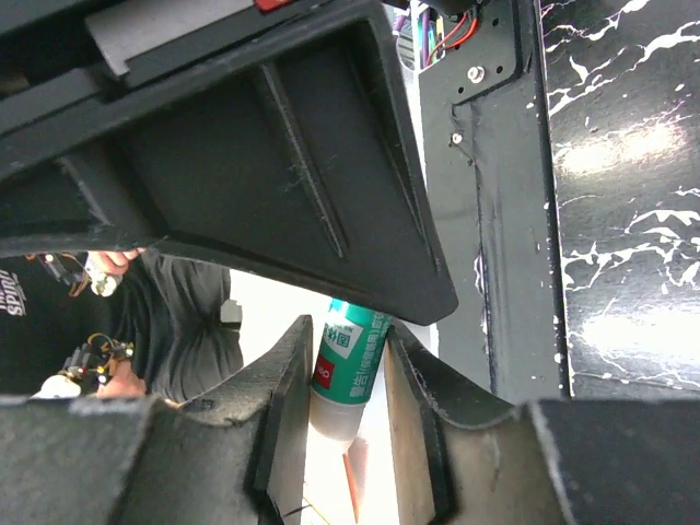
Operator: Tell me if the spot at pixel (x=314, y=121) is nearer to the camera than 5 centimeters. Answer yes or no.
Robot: no
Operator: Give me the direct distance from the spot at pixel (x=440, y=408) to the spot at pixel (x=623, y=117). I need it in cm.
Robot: My estimate is 28.8 centimeters.
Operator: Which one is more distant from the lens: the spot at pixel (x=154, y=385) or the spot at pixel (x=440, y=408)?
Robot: The spot at pixel (x=154, y=385) is further.
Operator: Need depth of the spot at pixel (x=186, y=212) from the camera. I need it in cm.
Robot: Depth: 9.1 centimeters.
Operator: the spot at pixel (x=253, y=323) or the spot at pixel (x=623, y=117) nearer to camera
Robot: Should be the spot at pixel (x=623, y=117).
